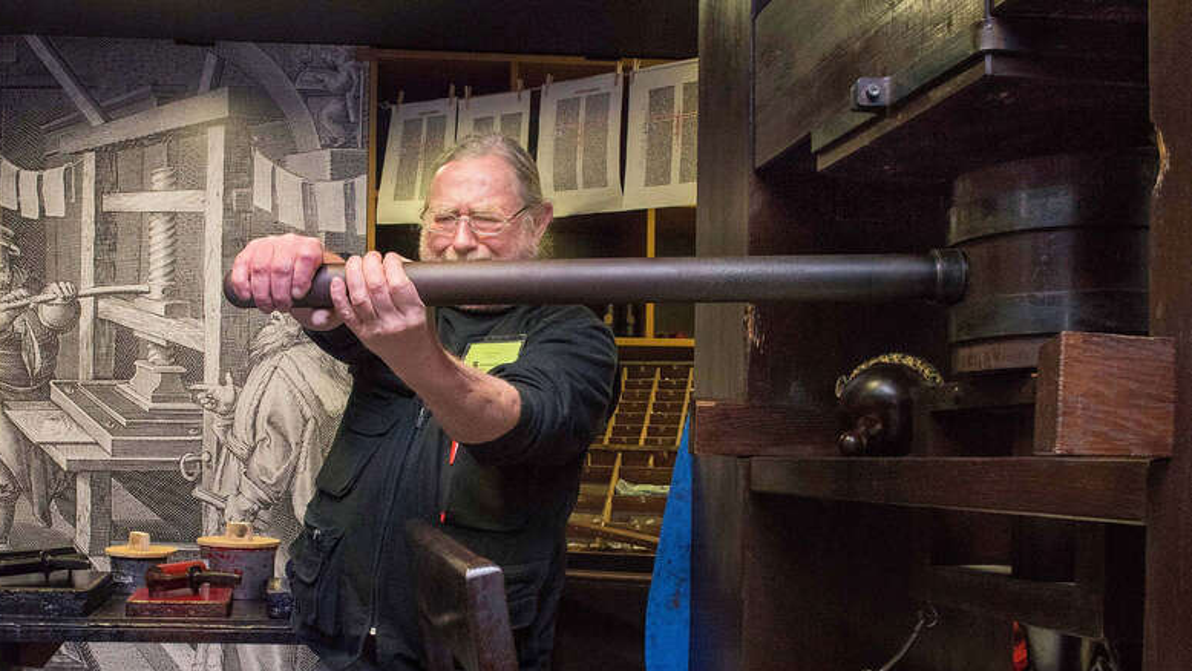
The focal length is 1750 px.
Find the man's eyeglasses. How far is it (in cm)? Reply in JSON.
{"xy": [474, 222], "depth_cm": 261.9}
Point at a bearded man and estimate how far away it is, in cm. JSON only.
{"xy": [435, 438], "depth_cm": 251.0}
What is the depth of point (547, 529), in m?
2.488
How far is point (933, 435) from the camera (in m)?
1.716
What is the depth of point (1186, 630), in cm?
124.4
